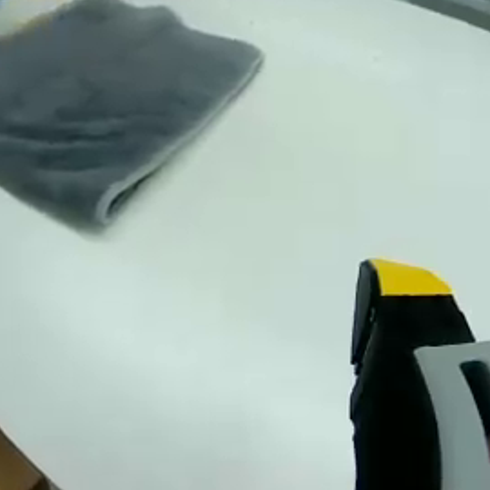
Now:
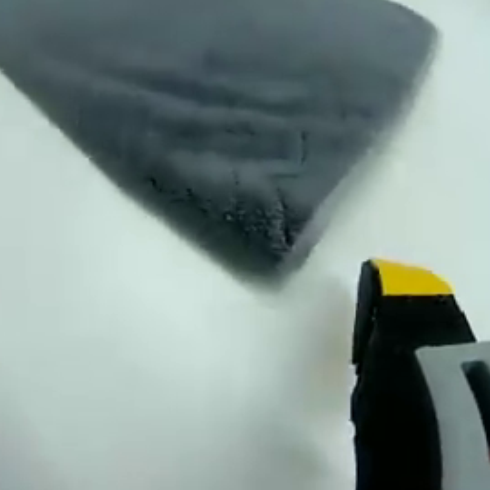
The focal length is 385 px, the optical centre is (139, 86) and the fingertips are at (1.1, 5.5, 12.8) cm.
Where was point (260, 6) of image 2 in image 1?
[107, 68]
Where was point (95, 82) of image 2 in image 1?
out of view
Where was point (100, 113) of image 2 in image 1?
[2, 157]
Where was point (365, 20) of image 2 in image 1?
[194, 58]
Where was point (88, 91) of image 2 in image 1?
out of view
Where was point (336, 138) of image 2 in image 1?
[128, 151]
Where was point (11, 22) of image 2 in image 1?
out of view
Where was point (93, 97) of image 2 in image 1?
out of view
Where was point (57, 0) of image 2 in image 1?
out of view
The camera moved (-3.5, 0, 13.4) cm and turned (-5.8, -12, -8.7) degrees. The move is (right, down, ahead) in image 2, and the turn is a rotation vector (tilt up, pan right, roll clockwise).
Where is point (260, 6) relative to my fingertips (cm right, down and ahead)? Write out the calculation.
Match in image 1: (107, 68)
Lens distortion: too large to triangulate
Depth by eye ≈ 28.4 cm
Right of the camera ≈ 9.4 cm
Down from the camera ≈ -6.2 cm
Offset = (right, down, depth) - fingertips = (9.4, -6.2, 28.4) - (1.1, 5.5, 12.8) = (8.3, -11.7, 15.6) cm
If I closed now, would that point be between the fingertips? no
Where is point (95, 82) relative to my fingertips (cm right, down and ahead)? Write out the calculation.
Match in image 1: out of view, so can't triangulate
Depth by eye ≈ 19.6 cm
Right of the camera = (x - centre x) * depth / focal length = (95 - 139) * 19.6 / 385 = -2.2 cm
Down from the camera = (y - centre y) * depth / focal length = (82 - 86) * 19.6 / 385 = -0.2 cm
Offset = (right, down, depth) - fingertips = (-2.2, -0.2, 19.6) - (1.1, 5.5, 12.8) = (-3.3, -5.7, 6.8) cm
If I closed now, would that point be between the fingertips? no
